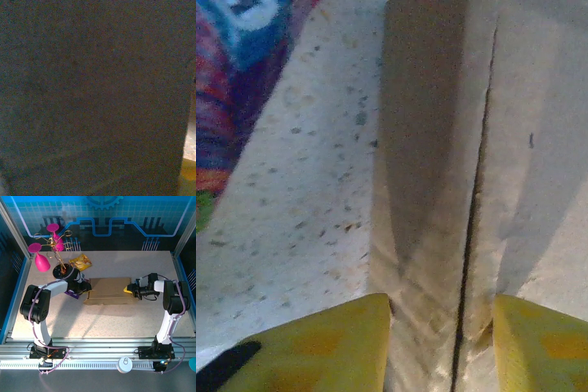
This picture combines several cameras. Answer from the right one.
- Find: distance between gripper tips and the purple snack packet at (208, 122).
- approx. 7.4cm
